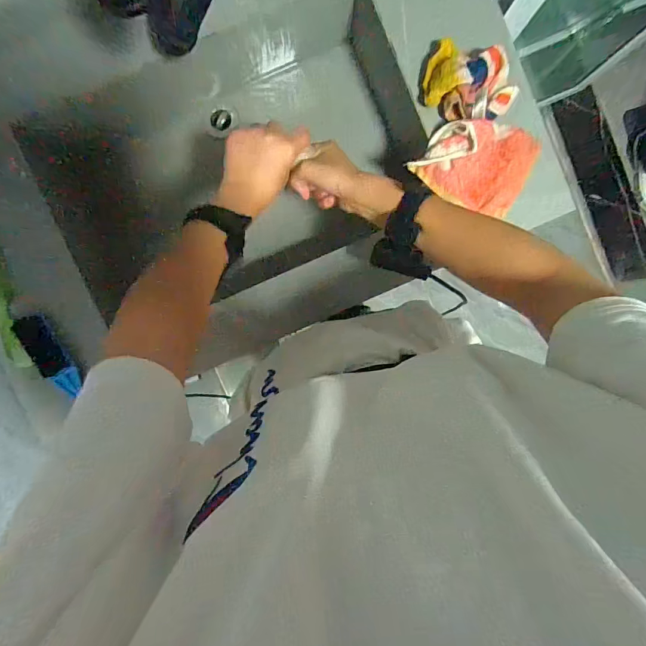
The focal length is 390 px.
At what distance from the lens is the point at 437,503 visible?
0.636ft

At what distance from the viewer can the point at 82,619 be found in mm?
154

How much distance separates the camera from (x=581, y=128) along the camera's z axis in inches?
50.40

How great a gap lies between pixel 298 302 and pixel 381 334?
6.33 inches

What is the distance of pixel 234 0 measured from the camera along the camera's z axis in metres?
0.564

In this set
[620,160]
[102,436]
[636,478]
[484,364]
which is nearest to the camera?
[636,478]

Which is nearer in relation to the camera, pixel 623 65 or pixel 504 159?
pixel 504 159

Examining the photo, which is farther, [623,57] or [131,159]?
[623,57]

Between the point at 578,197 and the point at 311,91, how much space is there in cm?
106.9

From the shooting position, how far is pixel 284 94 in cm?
66.5

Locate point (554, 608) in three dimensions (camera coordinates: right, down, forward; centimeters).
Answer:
(8.4, 10.3, 14.1)

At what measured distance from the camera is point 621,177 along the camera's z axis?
1288 mm

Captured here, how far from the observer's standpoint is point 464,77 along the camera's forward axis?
467mm

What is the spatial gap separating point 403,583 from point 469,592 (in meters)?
0.027

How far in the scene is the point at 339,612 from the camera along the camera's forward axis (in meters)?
0.158

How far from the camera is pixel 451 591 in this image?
0.521 feet

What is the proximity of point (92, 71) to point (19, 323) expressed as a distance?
36.2 cm

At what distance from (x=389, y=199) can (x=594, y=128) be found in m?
1.295

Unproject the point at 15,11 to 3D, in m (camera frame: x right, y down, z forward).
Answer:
(-0.385, -0.390, 0.489)

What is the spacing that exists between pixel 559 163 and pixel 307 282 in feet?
4.014

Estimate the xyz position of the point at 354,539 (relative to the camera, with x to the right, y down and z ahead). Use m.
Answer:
(0.015, 0.103, 0.186)

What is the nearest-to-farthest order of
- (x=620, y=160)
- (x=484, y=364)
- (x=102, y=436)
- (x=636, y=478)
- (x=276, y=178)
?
(x=636, y=478) < (x=102, y=436) < (x=484, y=364) < (x=276, y=178) < (x=620, y=160)

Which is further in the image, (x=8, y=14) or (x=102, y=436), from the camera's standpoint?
(x=8, y=14)
